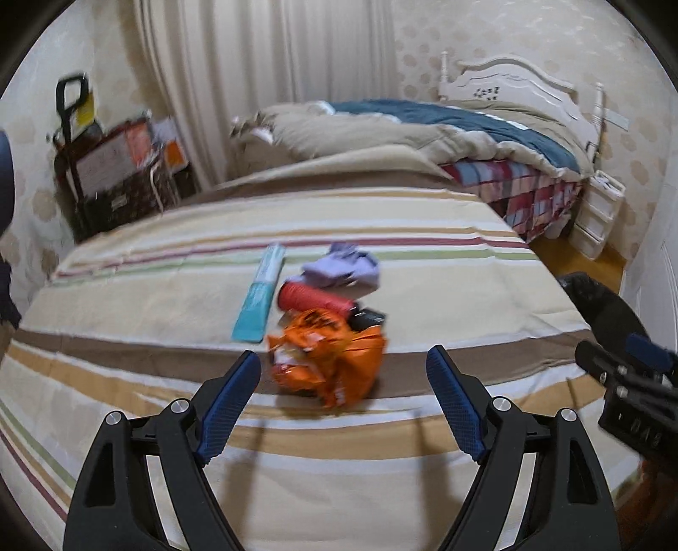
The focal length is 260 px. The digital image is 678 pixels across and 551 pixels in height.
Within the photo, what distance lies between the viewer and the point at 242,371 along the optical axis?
0.313ft

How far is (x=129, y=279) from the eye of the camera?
8.96 inches

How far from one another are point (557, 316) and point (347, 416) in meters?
0.183

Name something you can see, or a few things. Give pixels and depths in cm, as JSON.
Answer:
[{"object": "crumpled orange wrapper", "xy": [331, 365], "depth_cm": 12.3}, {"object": "teal flat pack", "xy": [261, 303], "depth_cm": 18.4}, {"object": "striped bedspread", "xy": [424, 297], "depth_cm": 18.7}, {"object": "red cylinder", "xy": [314, 299], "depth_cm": 16.3}]

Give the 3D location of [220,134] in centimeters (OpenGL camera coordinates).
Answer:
(-85.5, 106.6, -148.6)

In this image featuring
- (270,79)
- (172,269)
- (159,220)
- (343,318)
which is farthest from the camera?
(270,79)

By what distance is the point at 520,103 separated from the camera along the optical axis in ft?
4.288

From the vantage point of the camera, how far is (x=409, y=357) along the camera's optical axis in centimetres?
15.1

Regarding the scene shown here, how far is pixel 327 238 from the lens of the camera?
251mm

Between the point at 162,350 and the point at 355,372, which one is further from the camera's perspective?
the point at 162,350

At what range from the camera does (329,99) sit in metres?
1.744

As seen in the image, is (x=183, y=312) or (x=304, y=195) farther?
(x=304, y=195)

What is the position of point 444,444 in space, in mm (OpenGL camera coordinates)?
(54, -84, -109)

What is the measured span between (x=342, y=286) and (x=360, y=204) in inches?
5.47

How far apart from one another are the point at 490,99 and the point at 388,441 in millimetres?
2537

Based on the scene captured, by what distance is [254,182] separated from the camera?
34.5 cm

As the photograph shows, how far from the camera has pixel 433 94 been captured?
1.975 m
